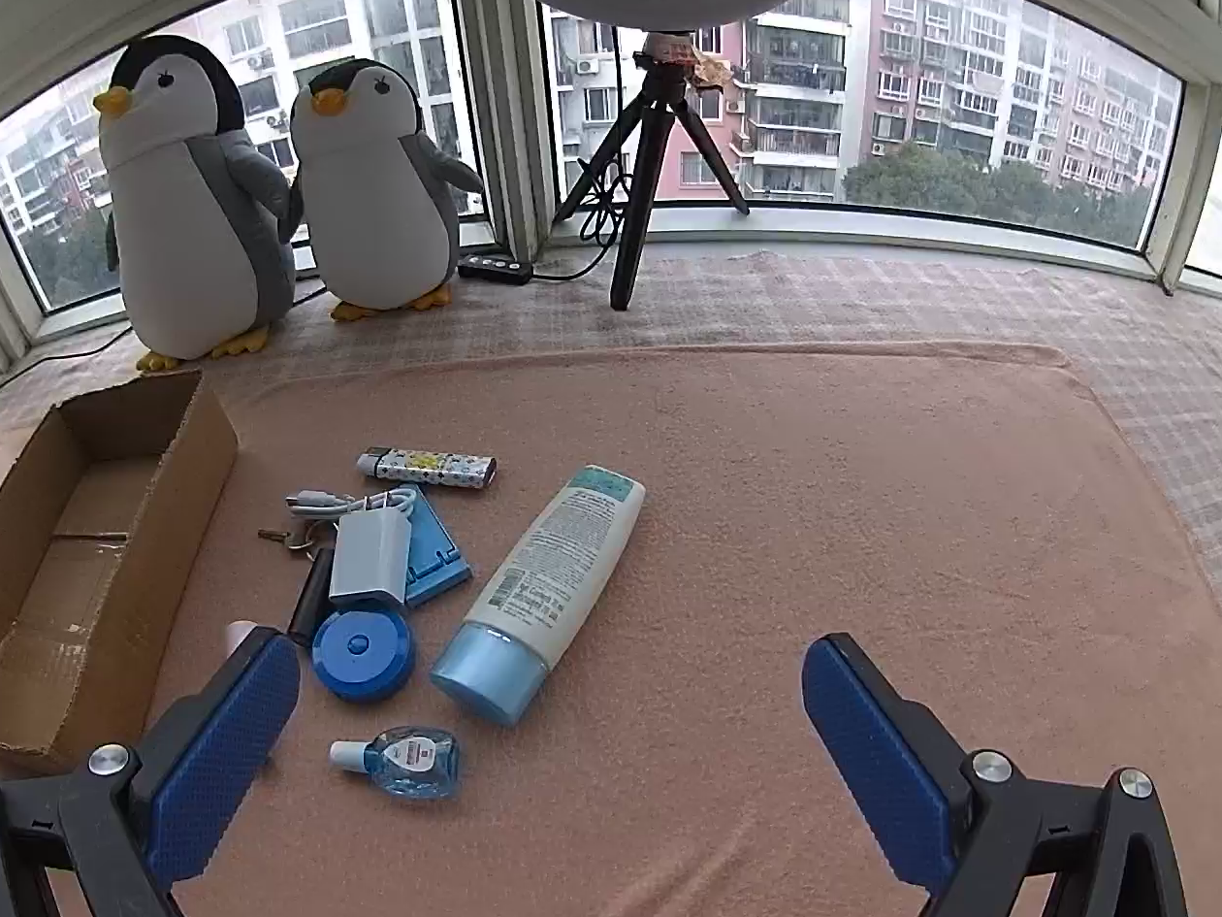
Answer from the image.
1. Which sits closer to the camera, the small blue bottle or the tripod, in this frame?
the small blue bottle
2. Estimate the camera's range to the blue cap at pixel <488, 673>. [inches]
approximately 9 inches
